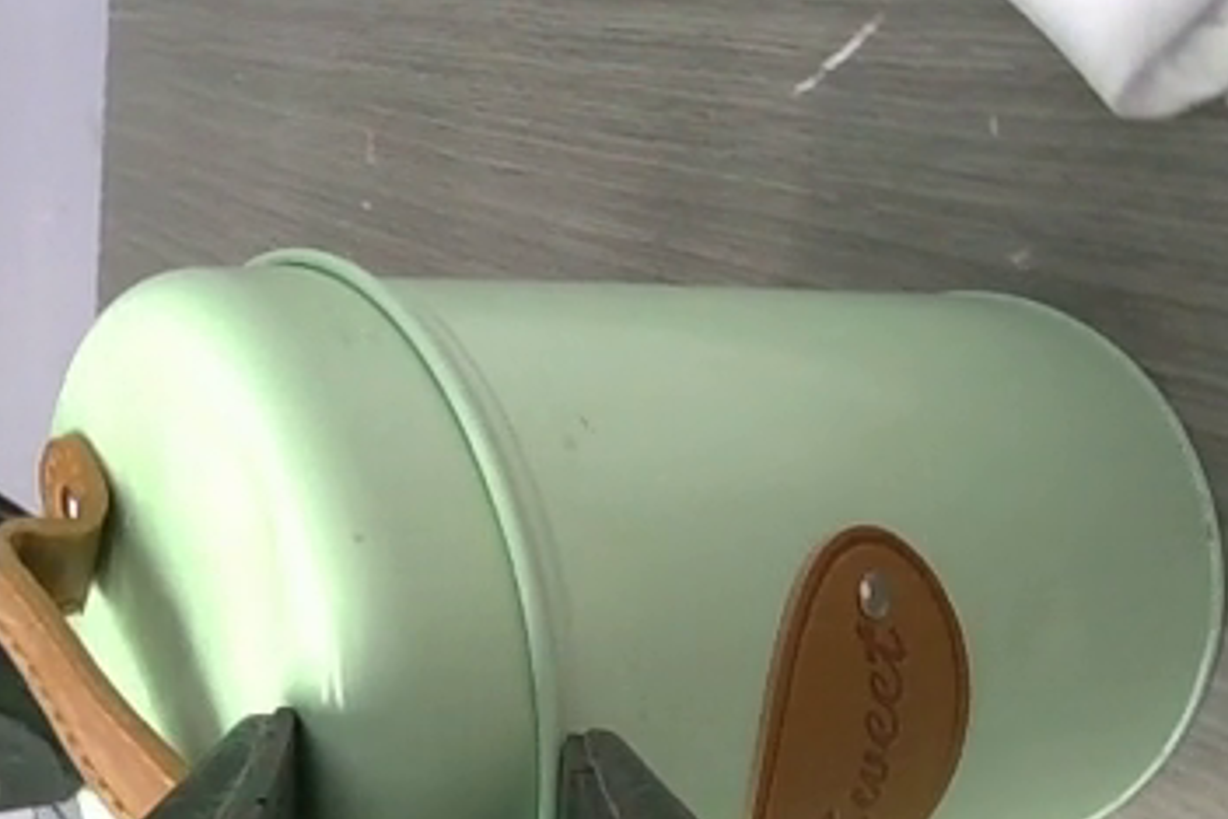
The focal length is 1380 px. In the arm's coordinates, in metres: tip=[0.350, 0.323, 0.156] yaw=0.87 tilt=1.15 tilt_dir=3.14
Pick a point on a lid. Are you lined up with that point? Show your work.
Lid: at (306, 558)
Where the gripper would land if it went straight down: (433, 754)
Gap right in the picture ≈ -0.003 m
Gap up in the picture ≈ 0.022 m
Picture right, in the arm's axes = (cos(yaw), sin(yaw)) = (cos(0.87), sin(0.87)) = (0.645, 0.764)
Picture up, in the arm's axes = (-sin(yaw), cos(yaw)) = (-0.764, 0.645)
Move = gap right * picture right + gap up * picture up = -0.003 * (0.645, 0.764) + 0.022 * (-0.764, 0.645) = (-0.019, 0.012) m
New position = tip + move = (0.350, 0.323) + (-0.019, 0.012) = (0.331, 0.335) m
Distance to move = sqrt((-0.019)^2 + 0.012^2) = 0.022 m
Lined up (within 0.02 m)? 0.022 >= 0.02, so no
